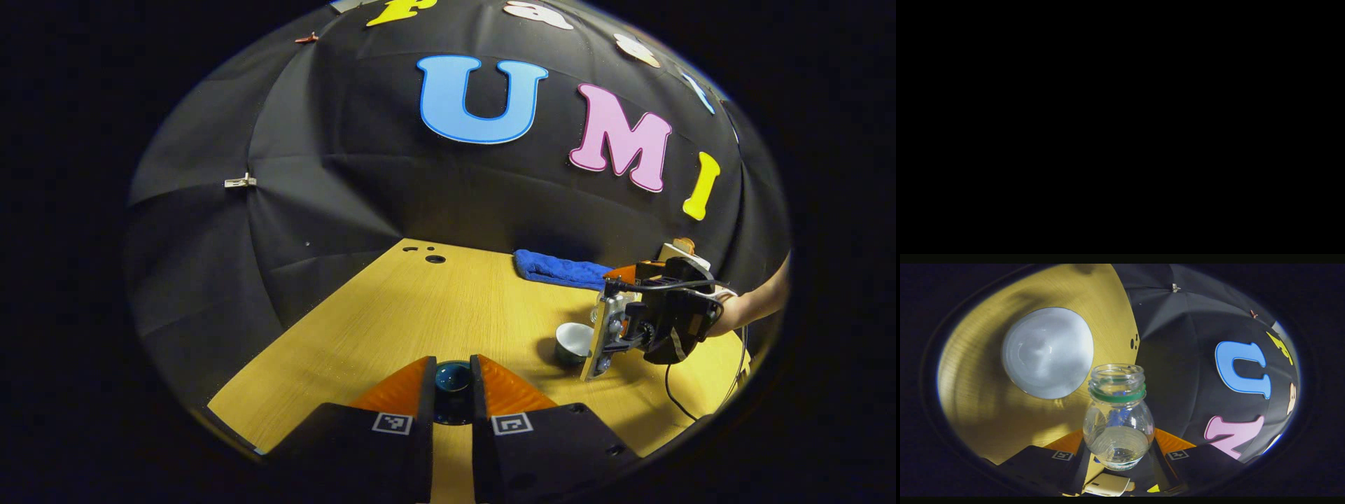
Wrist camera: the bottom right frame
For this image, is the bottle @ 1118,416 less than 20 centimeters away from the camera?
yep
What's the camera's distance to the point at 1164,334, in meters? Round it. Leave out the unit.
0.52
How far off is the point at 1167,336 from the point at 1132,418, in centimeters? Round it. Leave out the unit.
56
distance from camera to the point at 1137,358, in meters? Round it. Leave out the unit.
0.57
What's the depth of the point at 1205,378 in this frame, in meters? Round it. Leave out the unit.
0.36
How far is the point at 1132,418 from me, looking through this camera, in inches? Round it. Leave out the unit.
3
